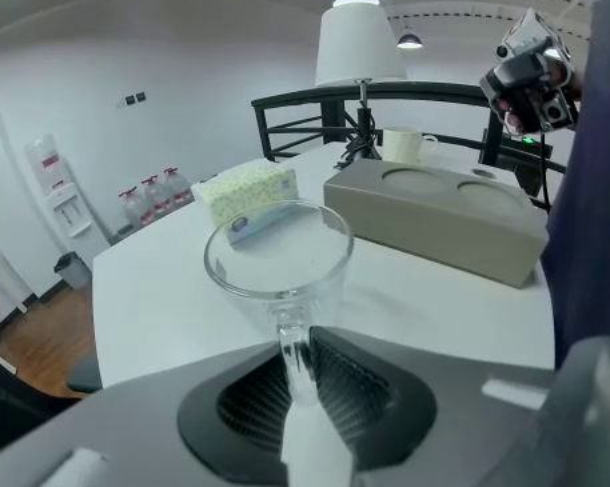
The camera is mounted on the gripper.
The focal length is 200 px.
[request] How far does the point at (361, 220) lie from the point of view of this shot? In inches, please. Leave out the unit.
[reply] 9.3
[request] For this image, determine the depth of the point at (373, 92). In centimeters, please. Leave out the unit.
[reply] 76.6
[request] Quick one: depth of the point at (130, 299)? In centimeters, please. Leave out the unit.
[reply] 19.8
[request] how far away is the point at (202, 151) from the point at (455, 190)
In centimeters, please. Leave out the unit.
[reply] 255.0
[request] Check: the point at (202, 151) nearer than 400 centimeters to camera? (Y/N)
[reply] Y
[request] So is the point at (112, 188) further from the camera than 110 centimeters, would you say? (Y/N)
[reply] Y
